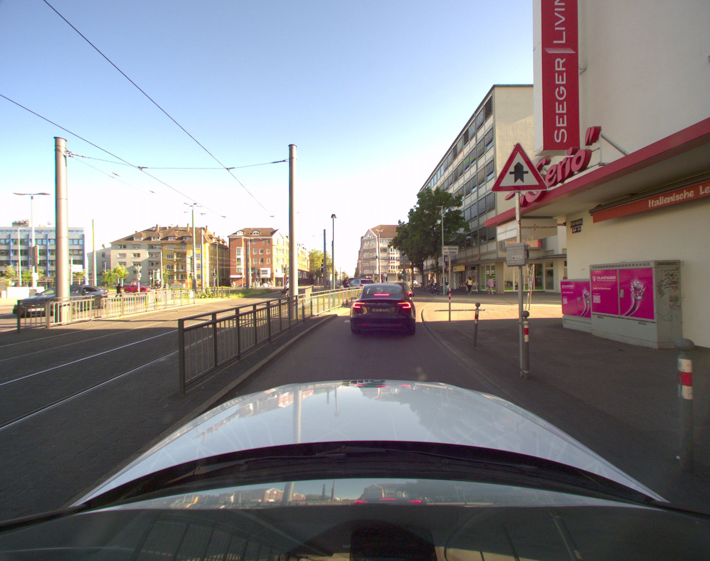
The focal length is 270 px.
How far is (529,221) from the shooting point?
26.6 feet

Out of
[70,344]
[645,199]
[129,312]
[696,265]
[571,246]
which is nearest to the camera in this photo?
[696,265]

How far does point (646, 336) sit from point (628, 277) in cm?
122

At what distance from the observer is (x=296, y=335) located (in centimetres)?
683

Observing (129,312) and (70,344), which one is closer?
(70,344)

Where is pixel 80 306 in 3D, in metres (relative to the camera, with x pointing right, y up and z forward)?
(-9.92, -0.97, 9.44)

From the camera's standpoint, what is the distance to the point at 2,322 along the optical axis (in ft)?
35.3

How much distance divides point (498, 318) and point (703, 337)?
16.7 ft

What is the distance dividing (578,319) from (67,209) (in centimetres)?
1681

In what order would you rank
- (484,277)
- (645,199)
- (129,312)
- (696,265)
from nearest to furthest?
(696,265) → (645,199) → (129,312) → (484,277)

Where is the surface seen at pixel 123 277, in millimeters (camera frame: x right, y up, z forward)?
(-62247, 360, 69935)

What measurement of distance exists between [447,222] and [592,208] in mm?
23117

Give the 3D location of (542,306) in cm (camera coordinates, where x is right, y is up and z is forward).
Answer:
(982, -149, 1432)

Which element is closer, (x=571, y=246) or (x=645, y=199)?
(x=645, y=199)

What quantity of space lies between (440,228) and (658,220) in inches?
875

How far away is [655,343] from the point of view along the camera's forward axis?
5.23m

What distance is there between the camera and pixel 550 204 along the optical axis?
275 inches

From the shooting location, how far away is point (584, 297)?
693 cm

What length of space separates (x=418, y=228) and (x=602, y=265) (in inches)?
1036

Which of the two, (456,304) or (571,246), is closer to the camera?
(571,246)

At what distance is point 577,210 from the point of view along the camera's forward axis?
748cm

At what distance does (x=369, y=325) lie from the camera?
6952 mm

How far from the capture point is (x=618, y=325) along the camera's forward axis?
591 cm
